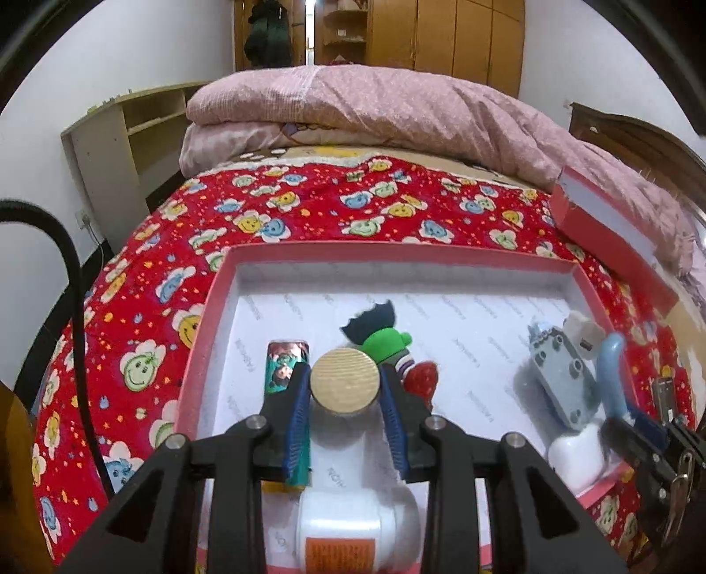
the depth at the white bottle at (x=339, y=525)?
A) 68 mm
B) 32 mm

A) 68 mm

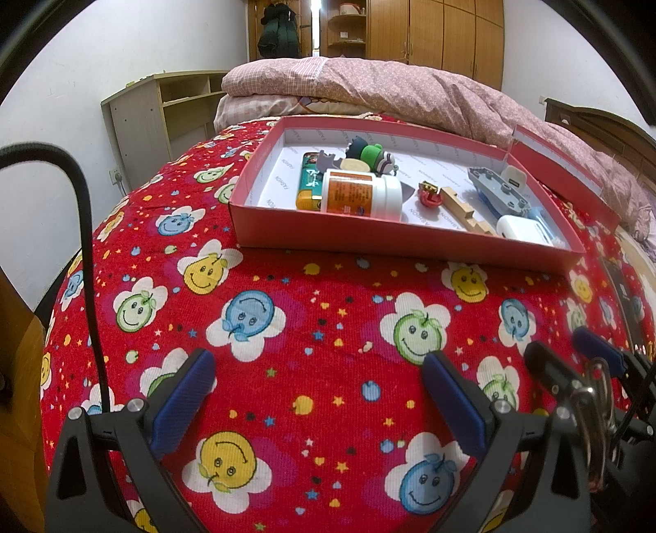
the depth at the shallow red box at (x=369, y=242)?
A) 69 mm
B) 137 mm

B) 137 mm

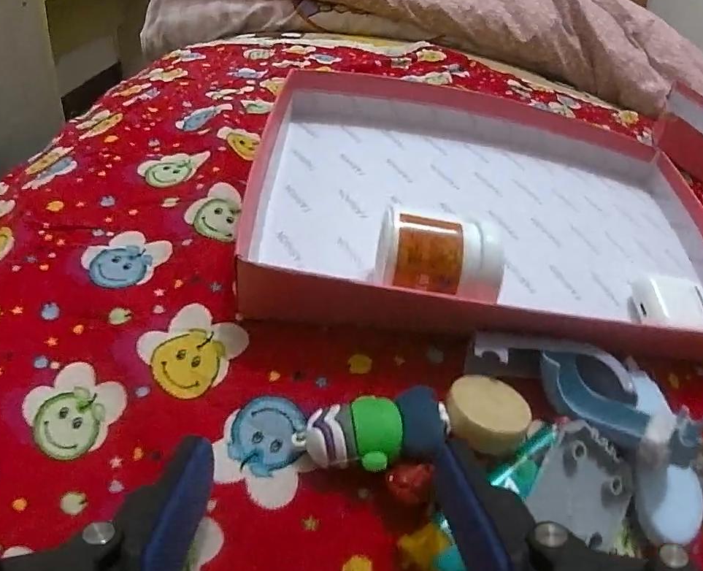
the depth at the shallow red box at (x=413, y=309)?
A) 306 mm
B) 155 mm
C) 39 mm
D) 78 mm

B) 155 mm

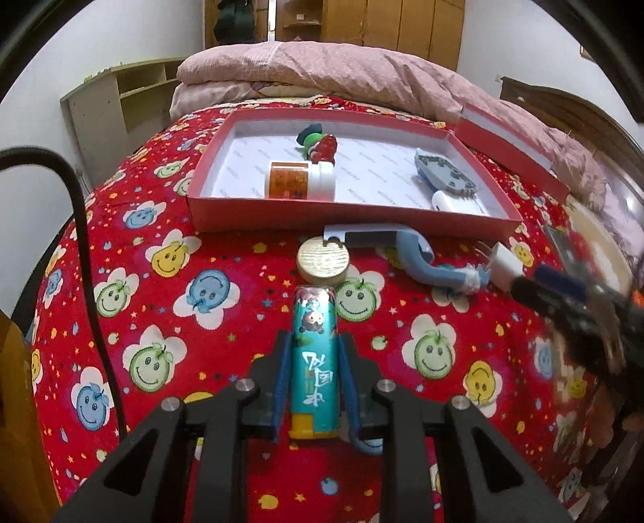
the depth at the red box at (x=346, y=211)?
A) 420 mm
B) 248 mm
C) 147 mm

C) 147 mm

